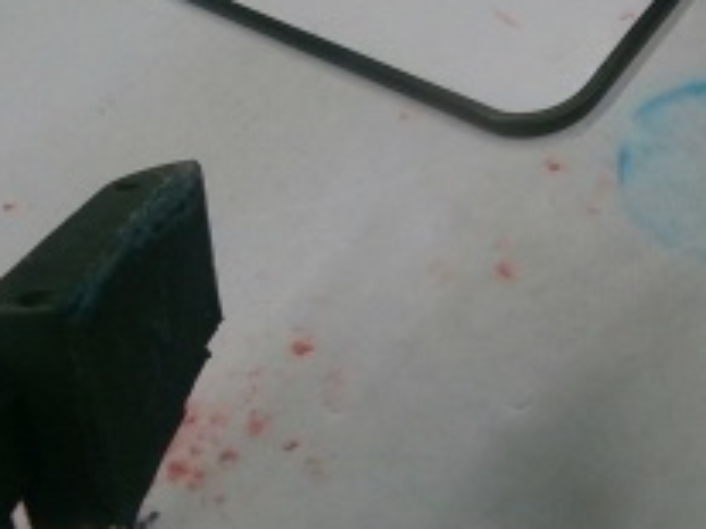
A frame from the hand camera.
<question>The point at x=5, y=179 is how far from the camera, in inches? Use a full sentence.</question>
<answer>The depth of the point at x=5, y=179 is 8.5 inches.</answer>
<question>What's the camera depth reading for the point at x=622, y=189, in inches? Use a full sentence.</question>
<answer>The point at x=622, y=189 has a depth from the camera of 6.1 inches.</answer>
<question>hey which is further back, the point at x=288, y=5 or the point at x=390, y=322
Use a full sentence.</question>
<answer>Between the point at x=288, y=5 and the point at x=390, y=322, the greater distance from the camera belongs to the point at x=288, y=5.</answer>
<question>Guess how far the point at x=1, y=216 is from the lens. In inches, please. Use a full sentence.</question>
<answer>From the viewpoint of this photo, the point at x=1, y=216 is 8.2 inches away.</answer>
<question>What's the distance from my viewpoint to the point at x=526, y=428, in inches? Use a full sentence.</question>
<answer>Seen from the camera, the point at x=526, y=428 lies at a depth of 5.3 inches.</answer>
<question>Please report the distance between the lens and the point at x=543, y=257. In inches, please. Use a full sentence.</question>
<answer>The distance between the lens and the point at x=543, y=257 is 6.0 inches.</answer>
